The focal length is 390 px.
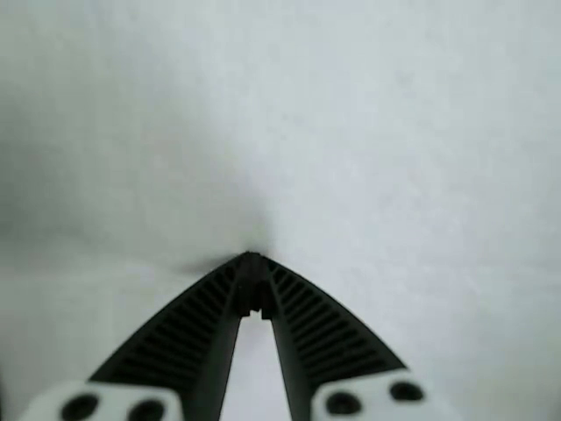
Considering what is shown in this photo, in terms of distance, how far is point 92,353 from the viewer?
5.81 inches

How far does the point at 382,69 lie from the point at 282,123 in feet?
0.099

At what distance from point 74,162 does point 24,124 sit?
16mm

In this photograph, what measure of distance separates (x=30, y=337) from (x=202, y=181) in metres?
0.089

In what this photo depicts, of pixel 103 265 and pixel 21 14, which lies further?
pixel 103 265

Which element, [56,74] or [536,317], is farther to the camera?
[536,317]

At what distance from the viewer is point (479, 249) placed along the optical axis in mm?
135

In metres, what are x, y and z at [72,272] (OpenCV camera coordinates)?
(-0.069, 0.020, 0.132)

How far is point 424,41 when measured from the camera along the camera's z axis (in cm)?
10.3

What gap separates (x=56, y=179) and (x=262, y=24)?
74mm

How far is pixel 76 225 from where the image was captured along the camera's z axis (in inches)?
4.88

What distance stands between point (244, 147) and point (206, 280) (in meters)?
0.039

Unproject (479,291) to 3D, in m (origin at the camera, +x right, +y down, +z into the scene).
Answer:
(0.071, 0.029, 0.142)

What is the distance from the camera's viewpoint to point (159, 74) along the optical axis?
0.105 metres

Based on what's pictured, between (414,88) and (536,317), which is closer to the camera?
(414,88)

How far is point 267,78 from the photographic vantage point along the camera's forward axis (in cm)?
10.7

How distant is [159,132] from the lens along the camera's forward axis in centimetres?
11.2

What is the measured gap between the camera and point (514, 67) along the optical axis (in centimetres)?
10.7

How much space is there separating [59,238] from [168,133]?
2.00 inches

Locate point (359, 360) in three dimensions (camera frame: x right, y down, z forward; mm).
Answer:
(18, 33, 88)

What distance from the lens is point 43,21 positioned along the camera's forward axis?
0.323ft
